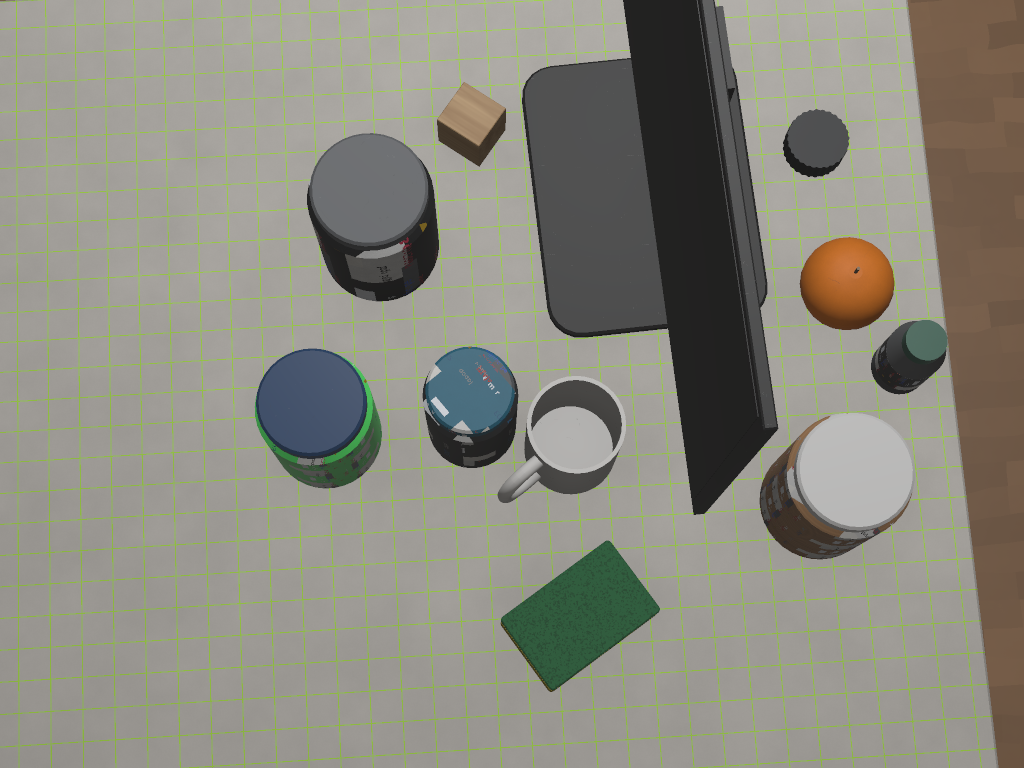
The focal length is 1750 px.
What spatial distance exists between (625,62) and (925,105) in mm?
938

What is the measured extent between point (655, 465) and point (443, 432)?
194 mm

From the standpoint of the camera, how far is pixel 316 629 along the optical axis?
1289mm

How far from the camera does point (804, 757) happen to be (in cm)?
127.4

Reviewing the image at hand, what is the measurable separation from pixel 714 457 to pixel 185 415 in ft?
1.42

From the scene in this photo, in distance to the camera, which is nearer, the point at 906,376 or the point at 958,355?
the point at 906,376

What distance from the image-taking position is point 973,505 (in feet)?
6.87

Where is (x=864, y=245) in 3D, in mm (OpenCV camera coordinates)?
(262, -103, 1298)

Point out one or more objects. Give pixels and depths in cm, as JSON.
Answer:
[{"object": "cap", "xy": [815, 143], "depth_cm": 135.1}, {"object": "bottle", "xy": [909, 356], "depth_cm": 125.5}]

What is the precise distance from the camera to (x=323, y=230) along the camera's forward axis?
4.010 ft

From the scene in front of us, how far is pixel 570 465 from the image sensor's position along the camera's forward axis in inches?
51.70

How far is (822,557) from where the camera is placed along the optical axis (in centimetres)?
128.6

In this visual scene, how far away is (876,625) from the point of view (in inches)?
50.97

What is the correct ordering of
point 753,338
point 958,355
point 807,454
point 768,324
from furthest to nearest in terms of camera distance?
point 958,355 > point 768,324 > point 807,454 > point 753,338

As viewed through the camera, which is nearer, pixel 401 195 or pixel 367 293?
pixel 401 195

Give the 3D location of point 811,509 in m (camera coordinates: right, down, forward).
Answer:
(0.200, 0.084, 1.165)

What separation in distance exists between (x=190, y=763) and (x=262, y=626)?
11.0 centimetres

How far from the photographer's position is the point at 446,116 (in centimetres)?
132.5
